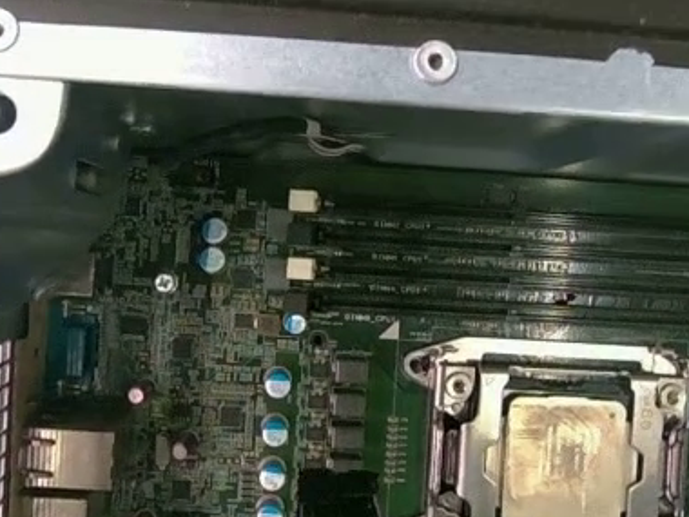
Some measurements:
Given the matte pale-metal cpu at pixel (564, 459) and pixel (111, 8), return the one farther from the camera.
The matte pale-metal cpu at pixel (564, 459) is further away.
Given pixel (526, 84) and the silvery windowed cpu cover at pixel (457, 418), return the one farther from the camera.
The silvery windowed cpu cover at pixel (457, 418) is further away.
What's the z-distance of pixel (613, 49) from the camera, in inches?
3.3 inches or so.
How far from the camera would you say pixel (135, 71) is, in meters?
The depth is 0.079 meters.
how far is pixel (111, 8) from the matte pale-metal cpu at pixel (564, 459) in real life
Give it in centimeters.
20.4 centimeters or so.
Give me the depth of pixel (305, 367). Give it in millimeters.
Somewhere near 232 millimeters.
